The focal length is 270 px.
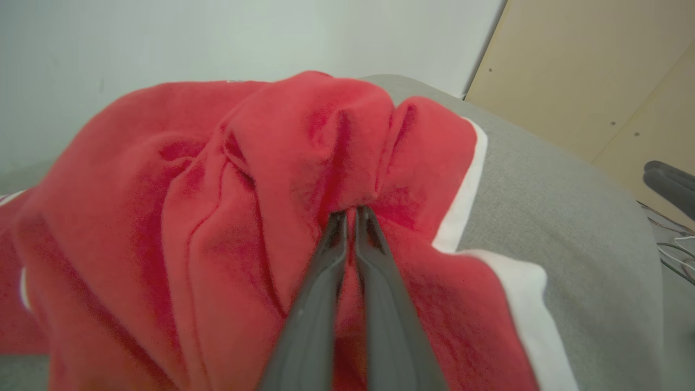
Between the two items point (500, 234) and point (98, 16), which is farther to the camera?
point (98, 16)

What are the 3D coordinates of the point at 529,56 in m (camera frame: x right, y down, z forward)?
(0.626, -0.519, 0.877)

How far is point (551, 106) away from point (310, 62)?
0.83m

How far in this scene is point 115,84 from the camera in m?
0.33

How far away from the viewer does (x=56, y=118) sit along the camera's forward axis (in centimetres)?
30.5

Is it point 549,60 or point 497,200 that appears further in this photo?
point 549,60

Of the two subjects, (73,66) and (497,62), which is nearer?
(73,66)

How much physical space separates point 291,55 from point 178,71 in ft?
0.66

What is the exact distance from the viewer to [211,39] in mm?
384

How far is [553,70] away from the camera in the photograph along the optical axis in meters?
0.83

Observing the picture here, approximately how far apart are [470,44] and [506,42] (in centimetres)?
12.4

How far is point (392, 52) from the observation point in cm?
69.6

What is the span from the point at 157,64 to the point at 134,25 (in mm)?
51

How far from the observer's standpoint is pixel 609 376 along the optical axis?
0.544 feet

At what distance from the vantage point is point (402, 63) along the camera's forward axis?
0.75 metres

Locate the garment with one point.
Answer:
(271, 179)

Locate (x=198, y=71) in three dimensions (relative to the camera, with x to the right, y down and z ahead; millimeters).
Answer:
(-228, -209, 397)

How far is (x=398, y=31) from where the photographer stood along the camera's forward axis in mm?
664
